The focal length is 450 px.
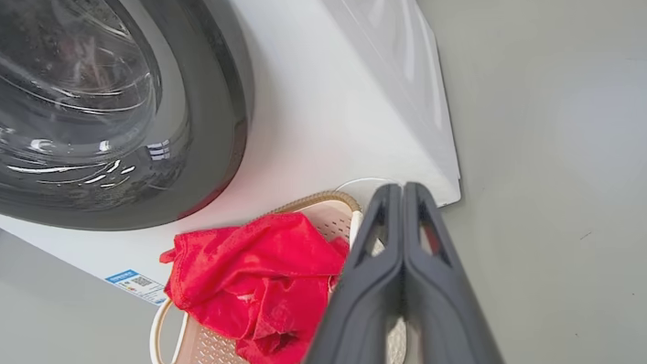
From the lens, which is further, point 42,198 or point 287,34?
point 42,198

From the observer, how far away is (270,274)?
58.5cm

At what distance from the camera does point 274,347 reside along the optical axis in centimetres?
55.5

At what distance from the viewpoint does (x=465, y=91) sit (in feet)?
2.523

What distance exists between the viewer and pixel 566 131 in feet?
1.936

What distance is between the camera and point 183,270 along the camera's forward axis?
625 mm

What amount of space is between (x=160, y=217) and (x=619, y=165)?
0.584 meters

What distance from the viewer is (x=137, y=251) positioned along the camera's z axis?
0.739 meters

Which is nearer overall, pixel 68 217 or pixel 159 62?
pixel 159 62

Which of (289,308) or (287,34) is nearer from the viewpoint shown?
(287,34)

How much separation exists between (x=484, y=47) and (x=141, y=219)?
64.9cm

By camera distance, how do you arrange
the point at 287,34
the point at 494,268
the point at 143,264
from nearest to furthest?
1. the point at 287,34
2. the point at 494,268
3. the point at 143,264

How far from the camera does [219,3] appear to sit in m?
0.390

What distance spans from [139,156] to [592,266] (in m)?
0.534

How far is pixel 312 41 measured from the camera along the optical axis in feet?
1.426

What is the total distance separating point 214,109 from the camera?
18.10 inches

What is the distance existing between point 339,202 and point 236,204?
148 mm

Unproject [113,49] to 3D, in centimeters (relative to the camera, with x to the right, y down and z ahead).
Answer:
(-22.1, -14.1, 50.2)

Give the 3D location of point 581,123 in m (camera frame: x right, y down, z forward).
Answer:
(0.361, -0.083, 0.585)

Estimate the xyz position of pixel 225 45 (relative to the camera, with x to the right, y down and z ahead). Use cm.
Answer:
(-8.5, -11.9, 39.9)

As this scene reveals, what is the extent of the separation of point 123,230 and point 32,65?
228 millimetres

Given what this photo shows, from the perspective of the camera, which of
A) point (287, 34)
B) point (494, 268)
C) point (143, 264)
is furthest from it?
point (143, 264)

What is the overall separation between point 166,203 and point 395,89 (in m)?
0.314
